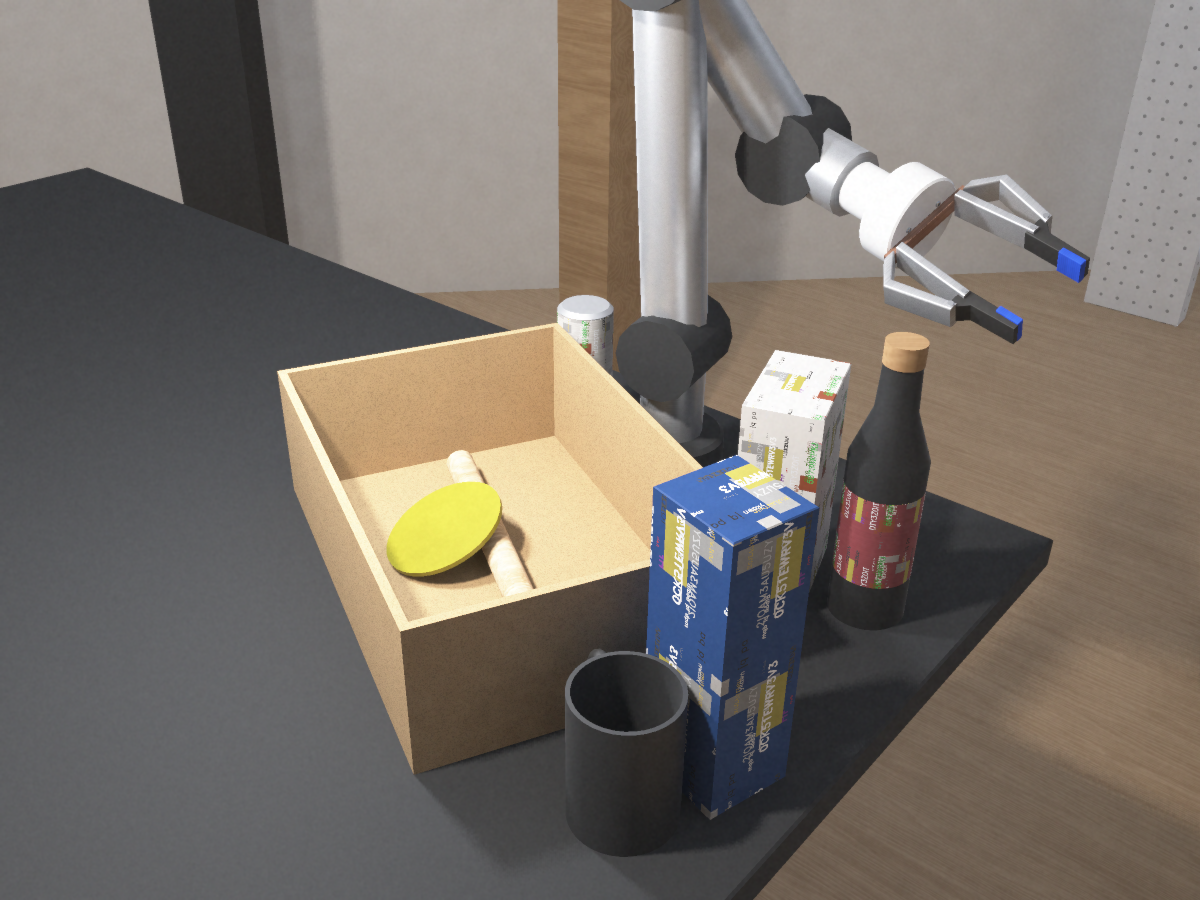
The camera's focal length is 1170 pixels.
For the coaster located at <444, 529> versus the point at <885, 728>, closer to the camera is the point at <885, 728>.
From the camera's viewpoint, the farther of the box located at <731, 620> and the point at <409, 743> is the point at <409, 743>.
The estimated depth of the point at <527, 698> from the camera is 78 cm.
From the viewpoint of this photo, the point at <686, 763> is 74 cm away.
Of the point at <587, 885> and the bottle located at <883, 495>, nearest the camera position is the point at <587, 885>.
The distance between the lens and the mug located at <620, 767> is 67 cm.
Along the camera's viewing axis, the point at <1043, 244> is 89 cm out.
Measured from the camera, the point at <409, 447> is 109 cm away.
